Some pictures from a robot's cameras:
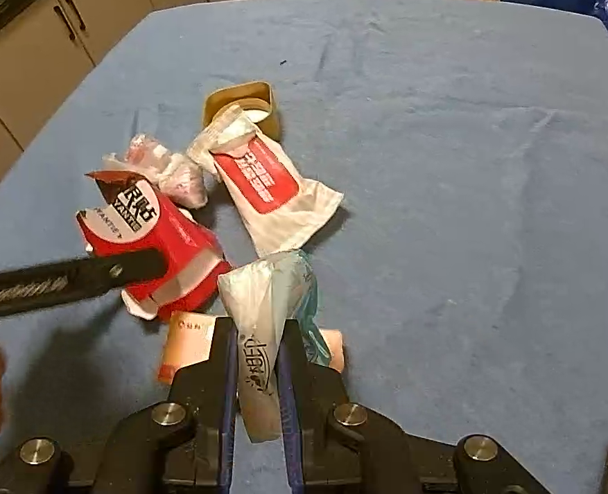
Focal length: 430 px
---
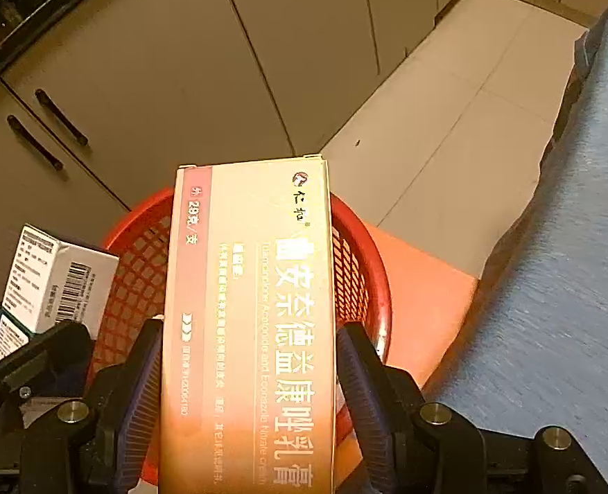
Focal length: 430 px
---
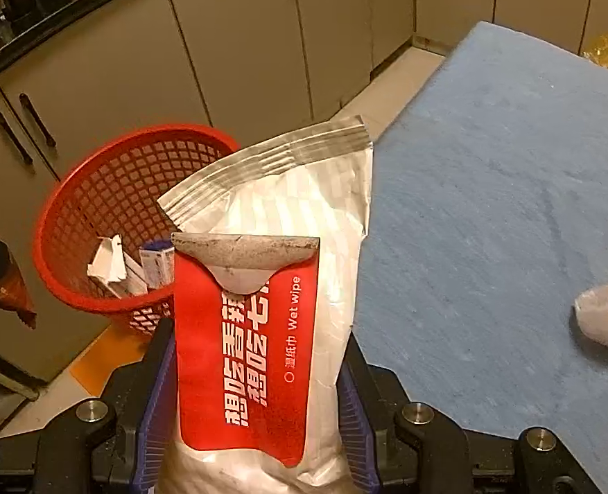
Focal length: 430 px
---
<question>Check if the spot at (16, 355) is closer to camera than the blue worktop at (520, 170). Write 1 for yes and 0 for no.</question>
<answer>0</answer>
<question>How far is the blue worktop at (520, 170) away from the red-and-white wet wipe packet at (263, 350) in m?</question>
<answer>0.311 metres</answer>
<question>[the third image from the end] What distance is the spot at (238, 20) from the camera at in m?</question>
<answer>0.517 metres</answer>
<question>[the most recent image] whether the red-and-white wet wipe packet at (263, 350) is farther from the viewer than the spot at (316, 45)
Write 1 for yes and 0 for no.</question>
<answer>0</answer>
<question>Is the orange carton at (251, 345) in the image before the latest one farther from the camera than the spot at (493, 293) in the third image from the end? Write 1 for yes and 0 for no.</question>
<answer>0</answer>
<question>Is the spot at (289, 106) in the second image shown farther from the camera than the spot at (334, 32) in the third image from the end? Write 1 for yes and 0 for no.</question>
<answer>1</answer>
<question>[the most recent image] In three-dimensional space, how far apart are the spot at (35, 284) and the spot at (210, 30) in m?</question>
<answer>0.704 metres</answer>
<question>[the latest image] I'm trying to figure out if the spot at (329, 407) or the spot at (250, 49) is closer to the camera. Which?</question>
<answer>The spot at (329, 407)</answer>
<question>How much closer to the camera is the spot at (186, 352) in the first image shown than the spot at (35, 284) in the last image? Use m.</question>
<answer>0.568 metres</answer>
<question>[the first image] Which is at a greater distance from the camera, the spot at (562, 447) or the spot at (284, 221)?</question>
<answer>The spot at (284, 221)</answer>
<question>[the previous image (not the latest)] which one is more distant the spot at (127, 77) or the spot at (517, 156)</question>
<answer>The spot at (517, 156)</answer>
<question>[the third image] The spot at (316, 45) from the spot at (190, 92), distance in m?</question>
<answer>0.497 metres</answer>
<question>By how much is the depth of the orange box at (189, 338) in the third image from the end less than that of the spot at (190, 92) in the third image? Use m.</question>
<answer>0.669 metres</answer>
